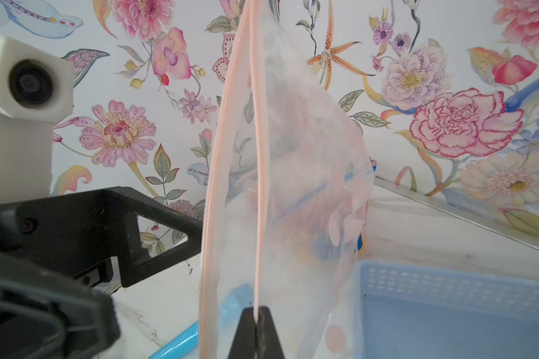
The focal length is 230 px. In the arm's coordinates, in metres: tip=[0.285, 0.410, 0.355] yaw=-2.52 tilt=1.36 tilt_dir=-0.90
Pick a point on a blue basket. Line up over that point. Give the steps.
Blue basket: at (467, 337)
Where the gripper would land: below the picture
Offset right in the picture ≈ 0.235 m
Offset up in the picture ≈ 0.094 m
Picture right, in the arm's axes = (cos(yaw), sin(yaw)) = (cos(-2.52), sin(-2.52)) = (-0.813, -0.582)
Picture up, in the arm's axes = (-sin(yaw), cos(yaw)) = (0.582, -0.813)
Move = offset right × picture right + offset up × picture up = 0.235 × (-0.813, -0.582) + 0.094 × (0.582, -0.813) = (-0.136, -0.213) m
Goal = tip + move = (0.285, 0.410) + (-0.136, -0.213) = (0.149, 0.197) m
Distance to move = √((-0.136)² + (-0.213)²) = 0.253 m
Already lined up (within 0.02 m)? 0.253 ≥ 0.02, so no
